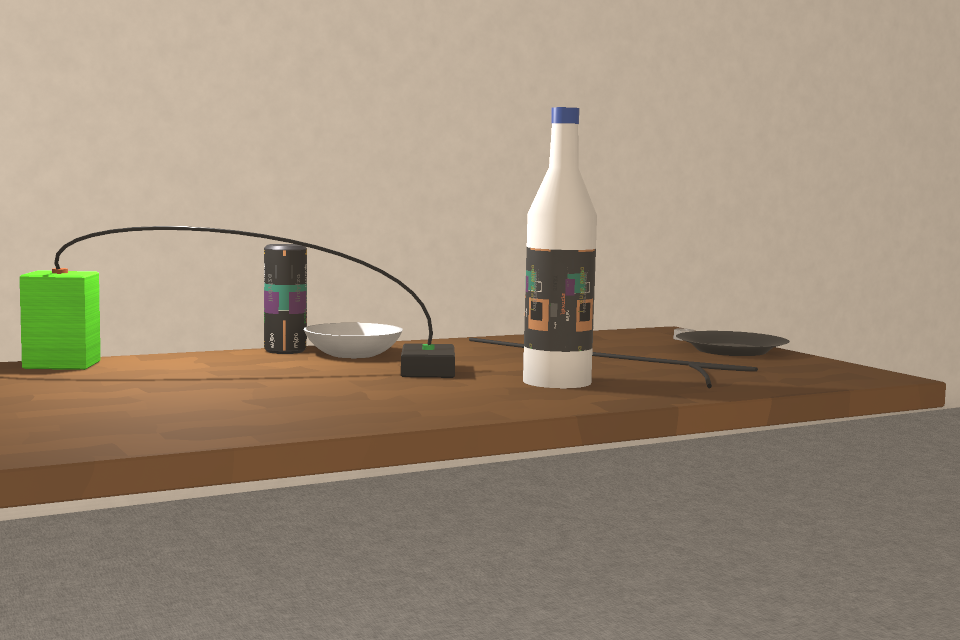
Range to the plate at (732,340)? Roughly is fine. The image puts the plate at (732,340) at a depth of 1.6 metres.
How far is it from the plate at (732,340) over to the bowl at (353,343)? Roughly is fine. The distance of the plate at (732,340) from the bowl at (353,343) is about 0.5 metres.
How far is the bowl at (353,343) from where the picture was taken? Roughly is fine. Relative to the camera, the bowl at (353,343) sits at a depth of 1.4 metres.
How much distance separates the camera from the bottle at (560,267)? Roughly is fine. The estimated depth of the bottle at (560,267) from the camera is 1.3 metres.
